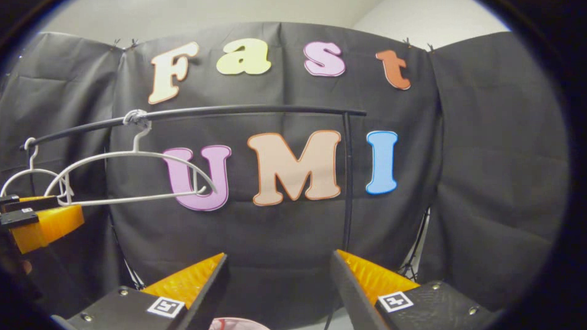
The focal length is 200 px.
Q: Estimate depth: point (x=280, y=103).
A. 63.8 inches B. 138.0 inches C. 29.5 inches D. 298.8 inches
A: C. 29.5 inches
Q: Please determine how far apart point (x=280, y=103) and point (x=433, y=184) are.
A. 68.1 inches B. 35.3 inches
A: B. 35.3 inches
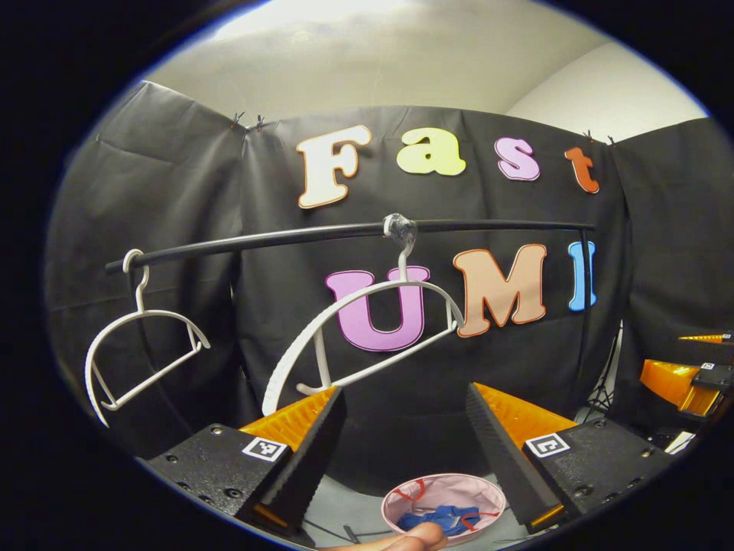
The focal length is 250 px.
Q: Estimate depth: the black rail at (x=343, y=232).
A. 6.1 inches B. 18.1 inches C. 10.5 inches D. 3.6 inches
A: C. 10.5 inches
Q: Please determine how far apart point (x=453, y=453) and the black rail at (x=343, y=232) are.
A. 39.5 inches B. 22.2 inches
A: A. 39.5 inches
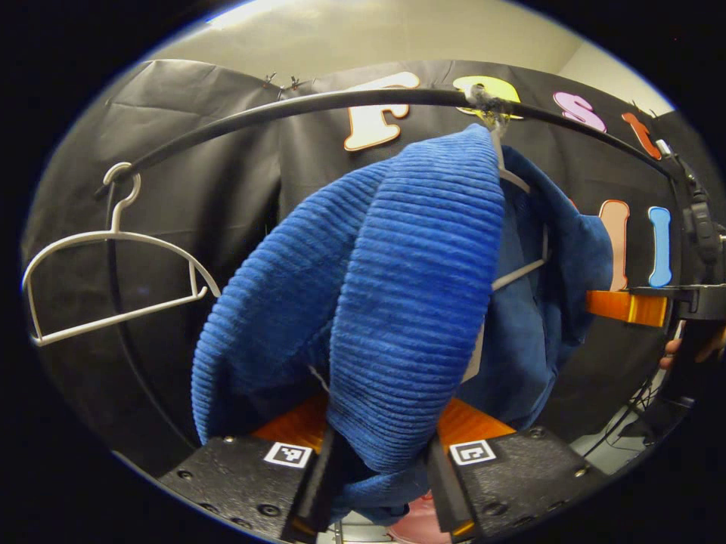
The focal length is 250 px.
Q: Estimate depth: the curved black rail at (x=318, y=102).
A. 5.2 inches B. 7.5 inches C. 3.7 inches
A: A. 5.2 inches
Q: Please determine how far apart point (x=459, y=434) and the blue ribbed sweater at (x=394, y=302) are.
A. 11.8 inches B. 4.3 inches C. 7.2 inches D. 2.6 inches
A: D. 2.6 inches
